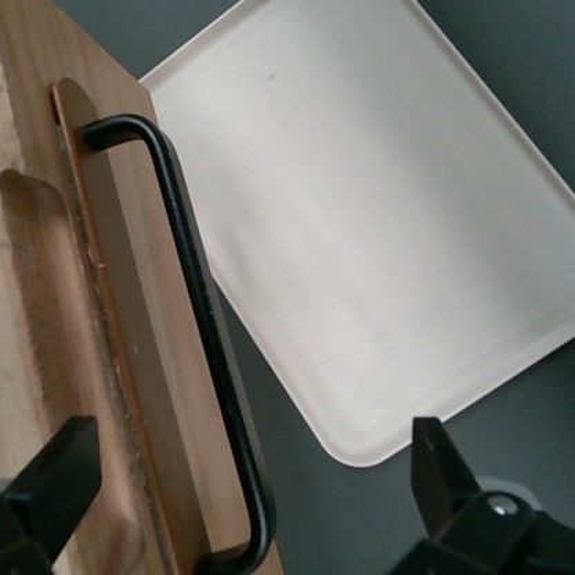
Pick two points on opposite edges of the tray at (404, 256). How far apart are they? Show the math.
Actual size ≈ 38.4 cm
Opposite edges: (240, 3), (496, 386)
Size in pixels = √((496 - 240)² + (386 - 3)²) = 461 px
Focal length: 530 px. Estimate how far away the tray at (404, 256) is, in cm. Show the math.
Distance = focal length × actual size / size in pixels = 530 × 38.4 / 461 = 44.1 cm
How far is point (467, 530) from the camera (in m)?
0.087
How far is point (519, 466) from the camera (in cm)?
40.0
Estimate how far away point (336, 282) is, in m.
0.438
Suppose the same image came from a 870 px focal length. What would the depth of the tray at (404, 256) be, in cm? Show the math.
Distance = focal length × actual size / size in pixels = 870 × 38.4 / 461 = 72.5 cm
